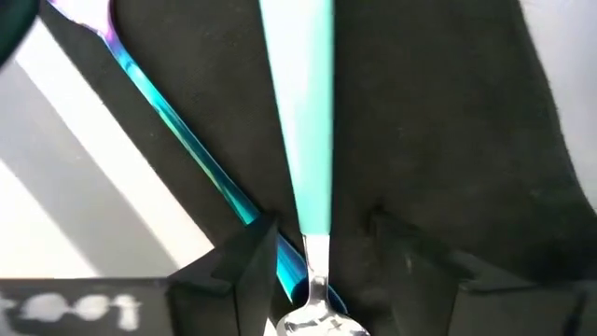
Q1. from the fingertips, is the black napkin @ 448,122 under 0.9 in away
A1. No

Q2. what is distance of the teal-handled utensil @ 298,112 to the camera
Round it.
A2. 3 in

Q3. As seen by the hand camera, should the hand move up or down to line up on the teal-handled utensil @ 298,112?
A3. Up

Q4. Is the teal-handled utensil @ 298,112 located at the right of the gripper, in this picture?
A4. No

